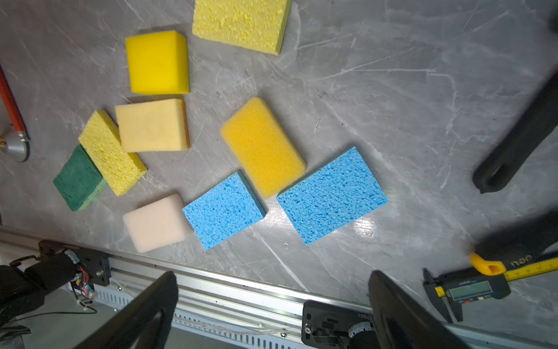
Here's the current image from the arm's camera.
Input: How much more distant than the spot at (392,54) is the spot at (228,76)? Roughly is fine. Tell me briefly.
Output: About 0.06 meters.
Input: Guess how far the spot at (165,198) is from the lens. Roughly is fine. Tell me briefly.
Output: 0.32 meters from the camera.
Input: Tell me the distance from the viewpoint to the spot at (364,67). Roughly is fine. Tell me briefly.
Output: Estimated at 0.23 meters.
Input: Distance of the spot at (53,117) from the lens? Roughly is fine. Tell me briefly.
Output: 0.39 meters or so.
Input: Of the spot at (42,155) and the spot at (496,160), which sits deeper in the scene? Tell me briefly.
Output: the spot at (42,155)
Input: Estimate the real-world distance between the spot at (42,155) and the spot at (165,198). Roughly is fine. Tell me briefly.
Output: Just about 0.33 meters.
